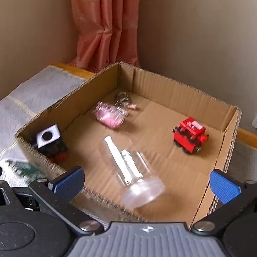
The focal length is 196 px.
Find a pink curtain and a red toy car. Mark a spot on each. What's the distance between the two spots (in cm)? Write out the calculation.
Pink curtain: pixel (105, 17), depth ≈ 57.1 cm
Red toy car: pixel (190, 135), depth ≈ 29.6 cm
Gap across the image ≈ 42.6 cm
Depth gap = 57.1 - 29.6 = 27.5 cm
Total distance = √(gap across the image² + depth gap²) = √(42.6² + 27.5²) = 50.7 cm
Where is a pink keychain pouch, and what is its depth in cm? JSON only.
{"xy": [110, 116], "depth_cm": 31.5}
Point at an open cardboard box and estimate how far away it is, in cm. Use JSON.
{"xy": [229, 143], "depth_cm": 26.0}
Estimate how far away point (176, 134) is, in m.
0.31
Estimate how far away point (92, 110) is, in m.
0.34
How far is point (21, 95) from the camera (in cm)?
36.7
